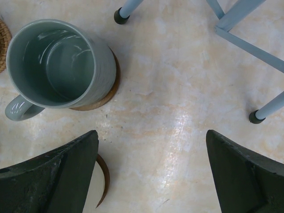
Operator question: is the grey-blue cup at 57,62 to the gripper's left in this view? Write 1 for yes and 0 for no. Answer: 1
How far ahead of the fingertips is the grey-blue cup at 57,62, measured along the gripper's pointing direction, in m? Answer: 0.141
